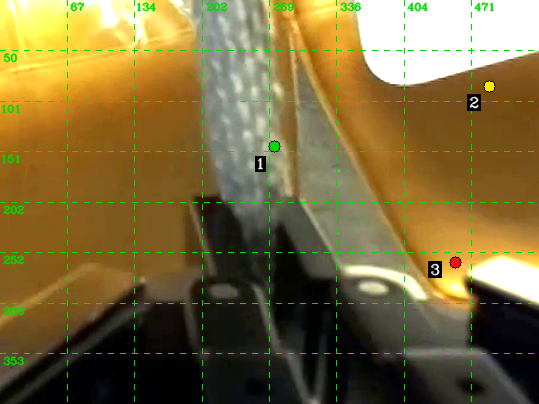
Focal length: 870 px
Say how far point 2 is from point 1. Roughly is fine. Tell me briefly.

The straight-line distance between point 2 and point 1 is 491 millimetres.

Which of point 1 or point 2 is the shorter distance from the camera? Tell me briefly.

Comparing how far point 1 and point 2 are from the camera, the nearer is point 1.

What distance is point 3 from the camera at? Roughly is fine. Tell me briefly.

The distance from the camera to point 3 is 523 millimetres.

